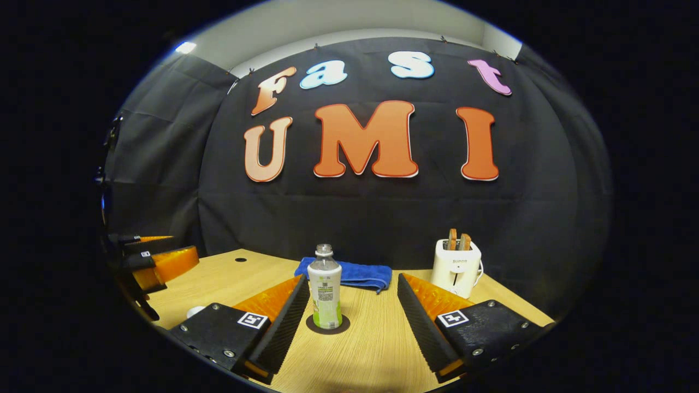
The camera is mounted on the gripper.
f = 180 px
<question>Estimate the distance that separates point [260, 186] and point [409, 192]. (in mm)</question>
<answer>547 mm</answer>
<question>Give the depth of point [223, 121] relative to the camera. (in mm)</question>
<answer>682 mm</answer>
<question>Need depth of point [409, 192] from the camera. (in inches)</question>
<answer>19.9 in</answer>
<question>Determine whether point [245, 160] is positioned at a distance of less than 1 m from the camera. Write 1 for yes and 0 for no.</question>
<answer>1</answer>
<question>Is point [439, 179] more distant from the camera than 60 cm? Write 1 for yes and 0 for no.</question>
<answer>0</answer>
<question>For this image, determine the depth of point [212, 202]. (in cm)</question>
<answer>65.6 cm</answer>
